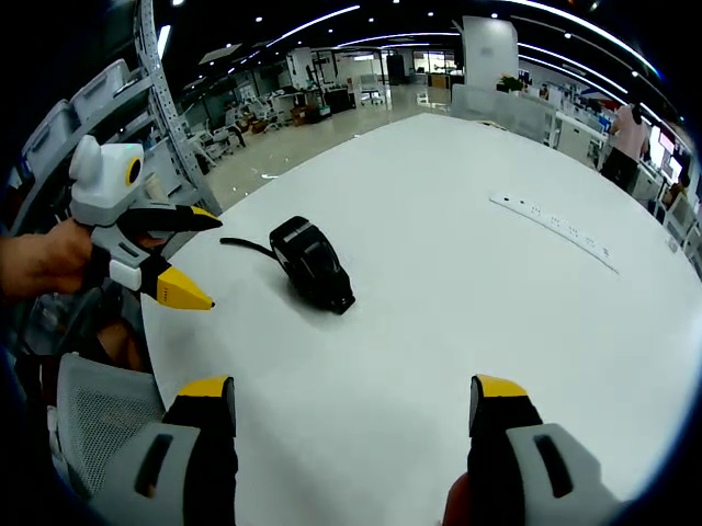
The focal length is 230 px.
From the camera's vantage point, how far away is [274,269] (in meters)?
0.309

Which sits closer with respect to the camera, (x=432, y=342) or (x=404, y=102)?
(x=432, y=342)

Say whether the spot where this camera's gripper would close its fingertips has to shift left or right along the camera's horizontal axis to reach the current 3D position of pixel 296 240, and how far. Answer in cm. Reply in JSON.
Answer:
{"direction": "left", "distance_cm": 6.0}

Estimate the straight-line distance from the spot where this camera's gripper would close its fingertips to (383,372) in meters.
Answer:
0.084

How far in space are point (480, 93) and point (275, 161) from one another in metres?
2.710

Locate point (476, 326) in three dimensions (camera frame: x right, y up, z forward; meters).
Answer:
(0.125, -0.057, 0.213)

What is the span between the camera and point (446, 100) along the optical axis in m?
4.296

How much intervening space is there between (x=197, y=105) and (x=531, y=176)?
256.48 inches

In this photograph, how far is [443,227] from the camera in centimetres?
31.5

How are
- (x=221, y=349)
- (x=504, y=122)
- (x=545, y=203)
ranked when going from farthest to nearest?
(x=504, y=122) > (x=545, y=203) > (x=221, y=349)

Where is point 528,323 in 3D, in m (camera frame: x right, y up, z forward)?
(0.190, -0.058, 0.200)

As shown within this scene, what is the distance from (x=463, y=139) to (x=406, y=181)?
34.5 centimetres

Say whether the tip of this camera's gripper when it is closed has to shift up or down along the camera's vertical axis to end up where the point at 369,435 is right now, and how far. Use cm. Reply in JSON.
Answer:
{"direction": "down", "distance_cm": 7.9}

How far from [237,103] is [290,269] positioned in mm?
6442

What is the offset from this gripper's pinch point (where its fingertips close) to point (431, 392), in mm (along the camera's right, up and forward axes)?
(64, -47, 54)

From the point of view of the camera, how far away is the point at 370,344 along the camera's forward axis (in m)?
0.220

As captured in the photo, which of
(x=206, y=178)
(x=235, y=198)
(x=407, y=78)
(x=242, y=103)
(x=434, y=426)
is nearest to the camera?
(x=434, y=426)

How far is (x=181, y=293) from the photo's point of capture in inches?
5.62

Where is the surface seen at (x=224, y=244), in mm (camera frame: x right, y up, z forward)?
(-237, 47, 369)

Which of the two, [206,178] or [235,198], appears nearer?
[235,198]

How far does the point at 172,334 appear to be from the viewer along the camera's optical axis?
0.256 m

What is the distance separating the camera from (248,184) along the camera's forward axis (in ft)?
7.929

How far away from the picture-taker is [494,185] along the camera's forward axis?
37.6 cm

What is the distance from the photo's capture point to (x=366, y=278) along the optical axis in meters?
0.274

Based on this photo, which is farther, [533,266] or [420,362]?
[533,266]

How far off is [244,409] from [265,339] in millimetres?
84

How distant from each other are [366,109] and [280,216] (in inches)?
206.02
